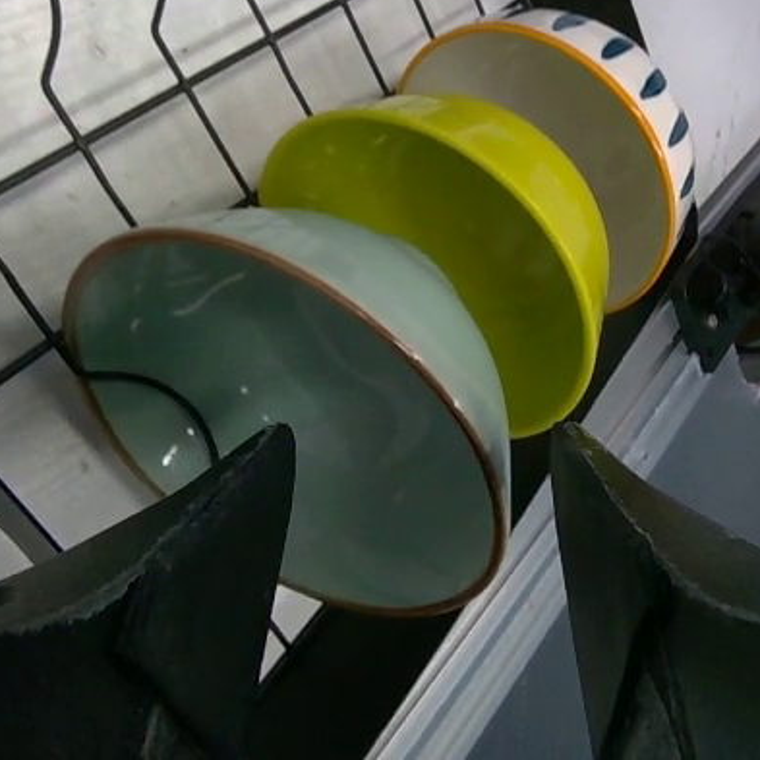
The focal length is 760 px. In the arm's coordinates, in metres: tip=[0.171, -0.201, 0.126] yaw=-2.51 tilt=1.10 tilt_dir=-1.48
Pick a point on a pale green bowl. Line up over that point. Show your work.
Pale green bowl: at (304, 320)
Going straight down, the gripper lands at: (201, 396)
Gap right in the picture ≈ 0.008 m
Gap up in the picture ≈ 0.021 m
Picture right, in the arm's axes = (cos(yaw), sin(yaw)) = (cos(-2.51), sin(-2.51)) = (-0.807, -0.590)
Picture up, in the arm's axes = (-sin(yaw), cos(yaw)) = (0.590, -0.807)
Move = gap right × picture right + gap up × picture up = 0.008 × (-0.807, -0.590) + 0.021 × (0.590, -0.807) = (0.006, -0.022) m
New position = tip + move = (0.171, -0.201) + (0.006, -0.022) = (0.177, -0.223) m
Length of the move = √(0.006² + (-0.022)²) = 0.023 m
Lined up before the move (within 0.02 m)? 0.023 ≥ 0.02, so no
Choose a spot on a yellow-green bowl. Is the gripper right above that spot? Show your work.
Yellow-green bowl: at (449, 175)
Going straight down, the gripper lands at: (201, 396)
Gap right in the picture ≈ 0.041 m
Gap up in the picture ≈ 0.061 m
Picture right, in the arm's axes = (cos(yaw), sin(yaw)) = (cos(-2.51), sin(-2.51)) = (-0.807, -0.590)
Picture up, in the arm's axes = (-sin(yaw), cos(yaw)) = (0.590, -0.807)
Move = gap right × picture right + gap up × picture up = 0.041 × (-0.807, -0.590) + 0.061 × (0.590, -0.807) = (0.003, -0.073) m
New position = tip + move = (0.171, -0.201) + (0.003, -0.073) = (0.174, -0.274) m
Length of the move = √(0.003² + (-0.073)²) = 0.073 m
Lined up (within 0.02 m)? 0.073 ≥ 0.02, so no
